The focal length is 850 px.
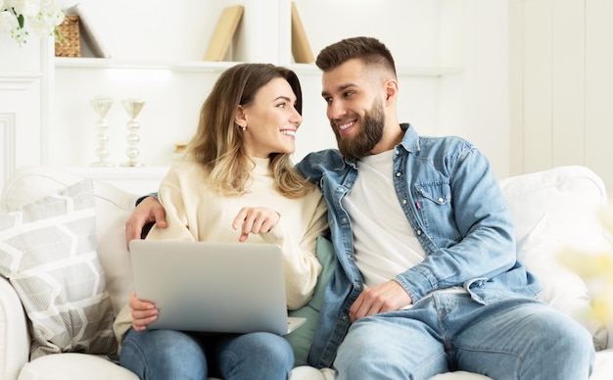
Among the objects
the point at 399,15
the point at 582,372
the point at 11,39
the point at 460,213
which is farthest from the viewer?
the point at 399,15

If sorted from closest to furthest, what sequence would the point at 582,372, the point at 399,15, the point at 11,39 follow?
the point at 582,372 < the point at 11,39 < the point at 399,15

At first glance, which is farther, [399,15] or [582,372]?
[399,15]

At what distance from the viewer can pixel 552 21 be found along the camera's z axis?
3877 mm

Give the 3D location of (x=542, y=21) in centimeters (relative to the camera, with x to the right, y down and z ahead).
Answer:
(110, -79, 397)

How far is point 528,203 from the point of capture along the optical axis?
99.5 inches

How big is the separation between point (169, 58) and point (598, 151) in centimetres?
203

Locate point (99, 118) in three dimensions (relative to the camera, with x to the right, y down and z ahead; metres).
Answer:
(-0.98, -0.34, 4.02)

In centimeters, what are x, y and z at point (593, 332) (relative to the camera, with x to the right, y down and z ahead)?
(76, 38, 225)

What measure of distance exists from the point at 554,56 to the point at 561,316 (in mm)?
2189

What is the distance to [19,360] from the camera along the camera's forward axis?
81.5 inches

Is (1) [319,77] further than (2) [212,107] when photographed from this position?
Yes

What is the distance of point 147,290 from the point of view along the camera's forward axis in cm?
201

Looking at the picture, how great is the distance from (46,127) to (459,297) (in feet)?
7.38

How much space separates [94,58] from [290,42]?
91 centimetres

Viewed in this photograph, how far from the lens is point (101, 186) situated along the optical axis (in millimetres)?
2508

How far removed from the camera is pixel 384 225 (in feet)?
7.81

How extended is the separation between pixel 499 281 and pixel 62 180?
1268 mm

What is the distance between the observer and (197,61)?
159 inches

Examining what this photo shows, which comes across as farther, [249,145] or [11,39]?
[11,39]

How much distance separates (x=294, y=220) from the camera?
7.84ft

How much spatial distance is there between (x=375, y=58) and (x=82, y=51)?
73.9 inches

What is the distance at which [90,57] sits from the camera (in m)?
4.02
